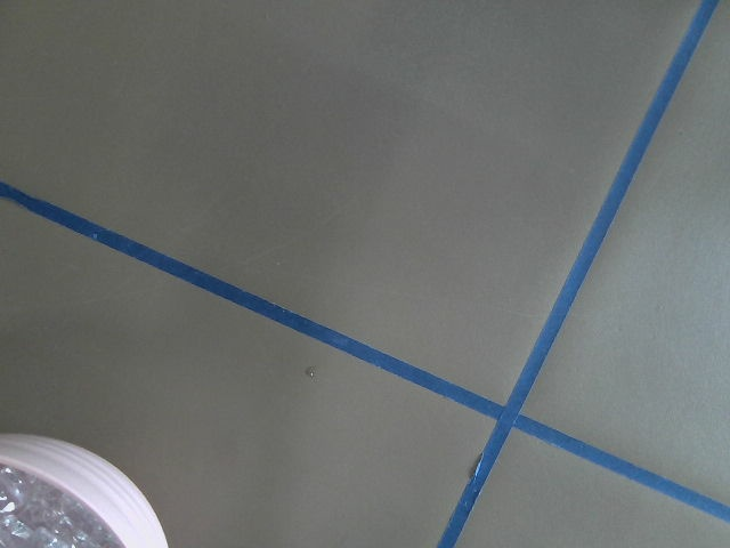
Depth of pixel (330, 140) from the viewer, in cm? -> 32.9
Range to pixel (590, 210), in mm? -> 334
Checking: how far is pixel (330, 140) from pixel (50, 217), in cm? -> 18.1
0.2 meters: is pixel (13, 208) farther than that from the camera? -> Yes.
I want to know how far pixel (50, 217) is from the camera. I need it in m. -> 0.329
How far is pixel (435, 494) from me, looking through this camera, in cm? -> 34.4
